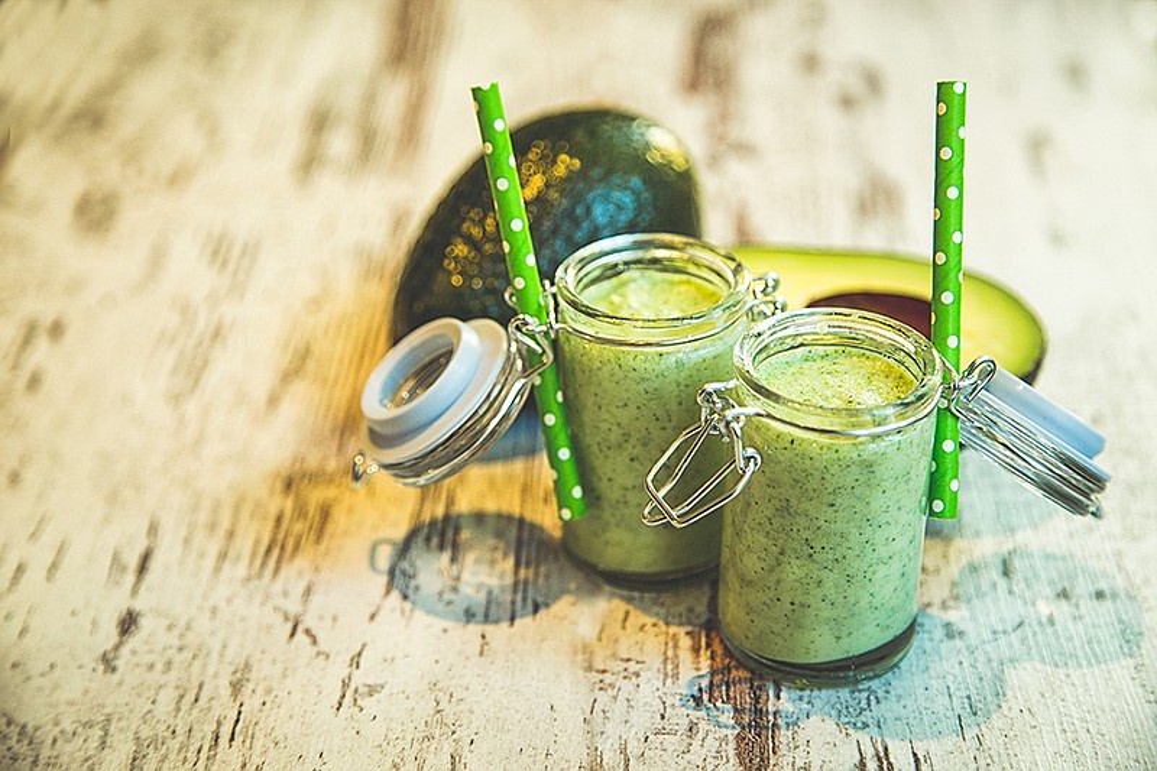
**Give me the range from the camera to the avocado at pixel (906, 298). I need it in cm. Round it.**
The camera is 54 centimeters from the avocado at pixel (906, 298).

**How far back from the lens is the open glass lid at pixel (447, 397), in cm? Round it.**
I'd estimate 48 centimeters.

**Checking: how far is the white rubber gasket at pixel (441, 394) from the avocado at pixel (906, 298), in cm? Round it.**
Roughly 14 centimeters.

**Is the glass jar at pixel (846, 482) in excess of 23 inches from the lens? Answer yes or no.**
No

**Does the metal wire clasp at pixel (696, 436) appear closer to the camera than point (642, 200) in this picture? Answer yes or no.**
Yes

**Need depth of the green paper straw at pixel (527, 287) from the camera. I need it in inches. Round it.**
It's about 19 inches away.

